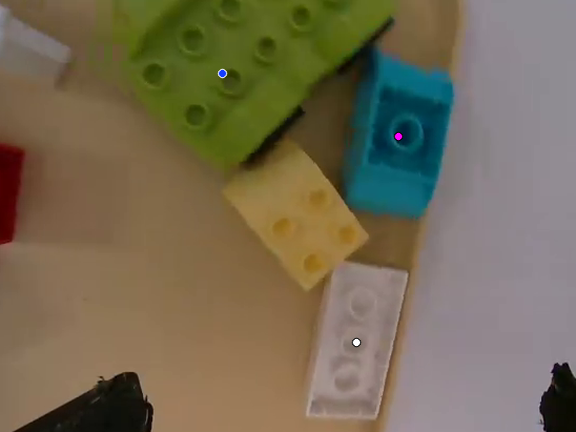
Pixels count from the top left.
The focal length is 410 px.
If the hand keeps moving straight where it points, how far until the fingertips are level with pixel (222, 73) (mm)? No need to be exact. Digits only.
71

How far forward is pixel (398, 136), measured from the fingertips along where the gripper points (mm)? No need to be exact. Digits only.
88

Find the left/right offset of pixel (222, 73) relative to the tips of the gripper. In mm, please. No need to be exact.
left by 38

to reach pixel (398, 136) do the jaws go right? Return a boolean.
true

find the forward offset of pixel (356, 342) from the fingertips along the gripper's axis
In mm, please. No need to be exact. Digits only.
65

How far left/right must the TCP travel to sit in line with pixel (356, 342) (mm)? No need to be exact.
right by 6

